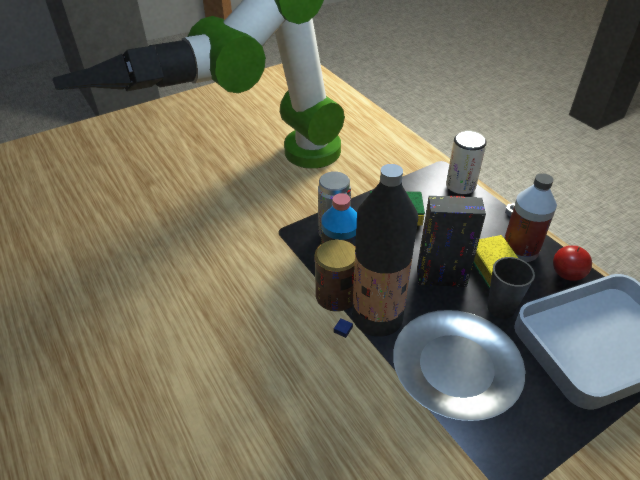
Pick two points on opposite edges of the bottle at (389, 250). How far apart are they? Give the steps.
Actual size: about 8.3 cm
Edge pixels: (355, 248), (412, 252)
Size in the image = sqrt((412 - 355)^2 + (252 - 248)^2) = 57 px
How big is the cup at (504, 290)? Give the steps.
Actual size: about 10.6 cm
Edge pixels: (492, 314), (520, 259)
Size in the image = sqrt((520 - 492)^2 + (314 - 259)^2) = 62 px
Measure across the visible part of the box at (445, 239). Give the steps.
Actual size: about 9.3 cm
Edge pixels: (422, 236), (477, 245)
Size in the image = sqrt((477 - 422)^2 + (245 - 236)^2) = 56 px
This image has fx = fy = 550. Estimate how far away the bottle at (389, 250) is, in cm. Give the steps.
Distance = focal length * actual size / size in the image = 550 * 8.3 / 57 = 80.1 cm
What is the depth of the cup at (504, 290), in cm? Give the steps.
Distance = focal length * actual size / size in the image = 550 * 10.6 / 62 = 94.0 cm
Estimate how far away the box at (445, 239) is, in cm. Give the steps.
Distance = focal length * actual size / size in the image = 550 * 9.3 / 56 = 91.3 cm
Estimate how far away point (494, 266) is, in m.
0.90
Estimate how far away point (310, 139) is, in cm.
119.6
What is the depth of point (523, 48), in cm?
318.9
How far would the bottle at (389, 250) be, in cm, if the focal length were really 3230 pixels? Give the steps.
Distance = focal length * actual size / size in the image = 3230 * 8.3 / 57 = 470.3 cm
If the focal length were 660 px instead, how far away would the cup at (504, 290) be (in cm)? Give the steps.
Distance = focal length * actual size / size in the image = 660 * 10.6 / 62 = 112.8 cm
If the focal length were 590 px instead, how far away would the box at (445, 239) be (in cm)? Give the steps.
Distance = focal length * actual size / size in the image = 590 * 9.3 / 56 = 98.0 cm
